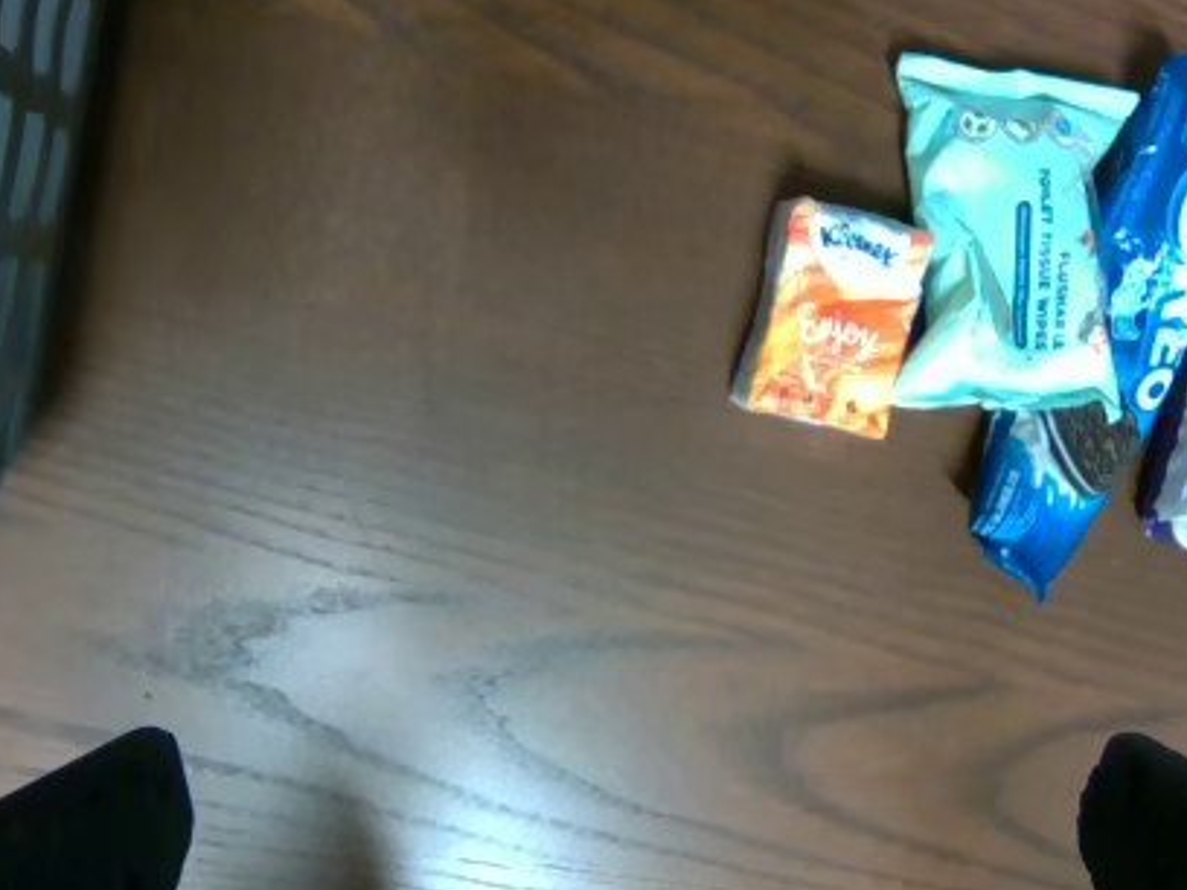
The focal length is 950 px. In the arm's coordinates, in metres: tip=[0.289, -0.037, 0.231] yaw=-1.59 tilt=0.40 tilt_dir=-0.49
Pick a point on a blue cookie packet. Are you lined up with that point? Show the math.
Blue cookie packet: pixel (1060, 452)
Spot straight below the gripper: (497, 478)
Offset right in the image ≈ 0.196 m
Offset up in the image ≈ 0.010 m
Image right, in the arm's axes = (cos(yaw), sin(yaw)) = (cos(-1.59), sin(-1.59)) = (-0.019, -1.000)
Image up, in the arm's axes = (-sin(yaw), cos(yaw)) = (1.000, -0.019)
Move = offset right × image right + offset up × image up = 0.196 × (-0.019, -1.000) + 0.010 × (1.000, -0.019) = (0.006, -0.196) m
New position = tip + move = (0.289, -0.037) + (0.006, -0.196) = (0.295, -0.233) m
Length of the move = √(0.006² + (-0.196)²) = 0.196 m
Lined up (within 0.02 m)? 0.196 ≥ 0.02, so no
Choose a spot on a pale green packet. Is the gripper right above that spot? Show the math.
Pale green packet: pixel (1013, 129)
Spot straight below the gripper: (497, 478)
Offset right in the image ≈ 0.168 m
Offset up in the image ≈ 0.119 m
Image right, in the arm's axes = (cos(yaw), sin(yaw)) = (cos(-1.59), sin(-1.59)) = (-0.019, -1.000)
Image up, in the arm's axes = (-sin(yaw), cos(yaw)) = (1.000, -0.019)
Move = offset right × image right + offset up × image up = 0.168 × (-0.019, -1.000) + 0.119 × (1.000, -0.019) = (0.116, -0.170) m
New position = tip + move = (0.289, -0.037) + (0.116, -0.170) = (0.405, -0.207) m
Length of the move = √(0.116² + (-0.170)²) = 0.206 m
Lined up (within 0.02 m)? 0.206 ≥ 0.02, so no
